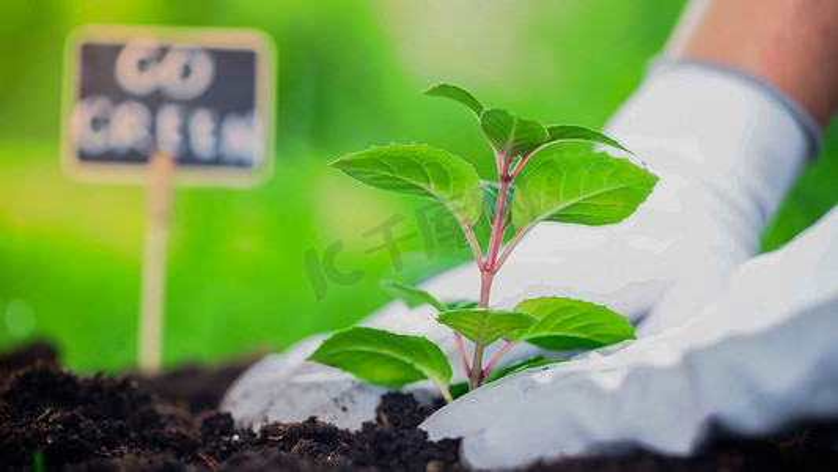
The overall length of the green leaf located at (419,175) works out to 44 millimeters.
Width-wise, the seedling plant comes in at 93 millimeters.
Seen from the camera, of the white glove located at (604,266) and the plant stem located at (499,216) the further one is the white glove.
The distance from the camera to the seedling plant is 315 millimeters.
